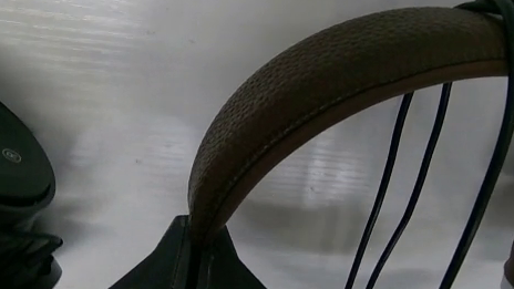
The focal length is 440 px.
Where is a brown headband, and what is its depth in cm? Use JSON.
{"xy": [372, 59], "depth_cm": 9.5}
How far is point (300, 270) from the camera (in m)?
0.22
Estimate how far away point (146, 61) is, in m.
0.17
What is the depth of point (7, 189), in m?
0.13
